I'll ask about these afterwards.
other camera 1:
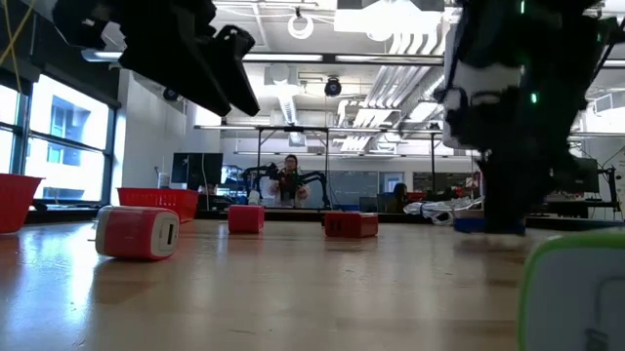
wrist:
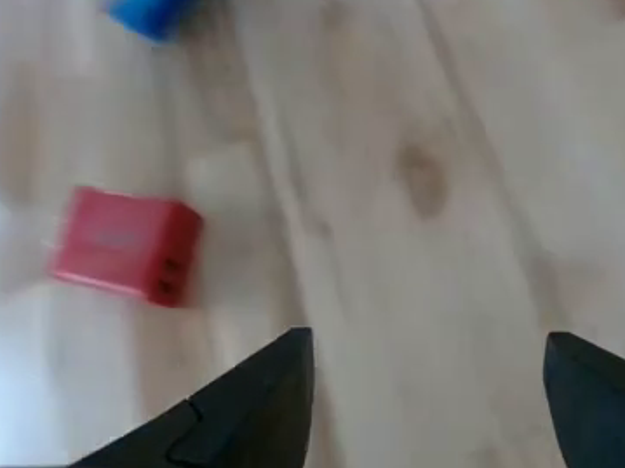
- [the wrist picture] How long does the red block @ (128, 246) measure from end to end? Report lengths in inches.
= 2.3
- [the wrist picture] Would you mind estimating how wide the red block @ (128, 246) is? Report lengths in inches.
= 1.6
